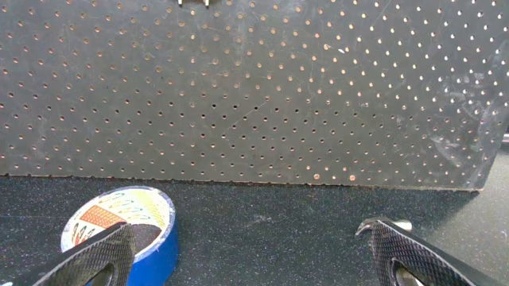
If you compare the tape roll at pixel (x=138, y=205) and the pegboard at pixel (x=320, y=91), the one nearest the gripper jaws is the tape roll.
